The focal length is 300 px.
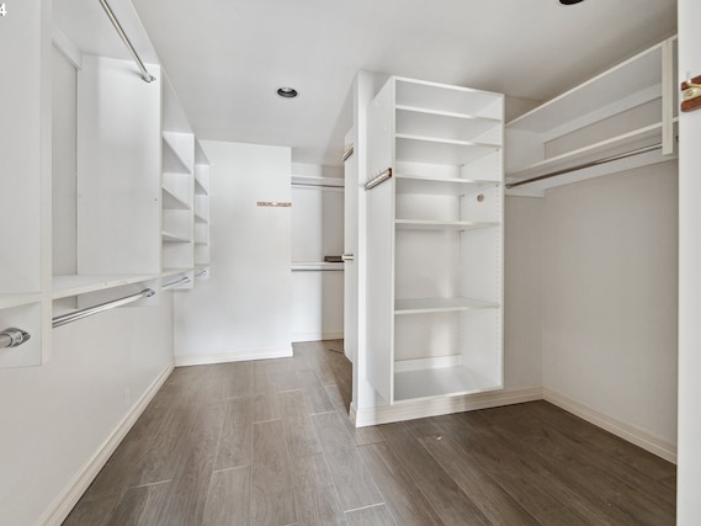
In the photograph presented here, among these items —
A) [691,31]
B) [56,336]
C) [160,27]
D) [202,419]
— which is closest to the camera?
[691,31]

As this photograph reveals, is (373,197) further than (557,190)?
No

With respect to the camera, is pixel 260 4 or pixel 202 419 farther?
pixel 202 419

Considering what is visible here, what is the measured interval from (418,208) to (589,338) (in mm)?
1550

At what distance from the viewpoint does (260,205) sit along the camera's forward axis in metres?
3.34

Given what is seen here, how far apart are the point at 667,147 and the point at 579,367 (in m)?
1.59

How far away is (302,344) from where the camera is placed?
13.0 feet

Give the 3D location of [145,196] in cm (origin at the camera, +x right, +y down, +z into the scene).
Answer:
(-99, -32, 141)

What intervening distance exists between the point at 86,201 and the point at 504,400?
300cm

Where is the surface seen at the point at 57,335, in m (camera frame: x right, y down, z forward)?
(-1.31, 0.32, 1.29)

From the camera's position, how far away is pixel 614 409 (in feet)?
6.64

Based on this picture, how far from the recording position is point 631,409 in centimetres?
193

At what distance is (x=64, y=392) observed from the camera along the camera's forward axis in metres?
1.34

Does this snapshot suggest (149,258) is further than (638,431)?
No

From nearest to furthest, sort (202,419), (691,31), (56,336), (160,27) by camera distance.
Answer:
1. (691,31)
2. (56,336)
3. (160,27)
4. (202,419)

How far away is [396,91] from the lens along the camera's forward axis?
1.82 meters

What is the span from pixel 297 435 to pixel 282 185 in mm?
2544

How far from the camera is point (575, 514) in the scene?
4.49 ft

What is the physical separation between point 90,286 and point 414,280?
193cm

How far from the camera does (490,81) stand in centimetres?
221

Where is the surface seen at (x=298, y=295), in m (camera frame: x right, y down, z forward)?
(-0.74, 0.45, 4.14)

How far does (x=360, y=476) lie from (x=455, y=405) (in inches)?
40.3

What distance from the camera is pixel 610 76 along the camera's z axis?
64.0 inches
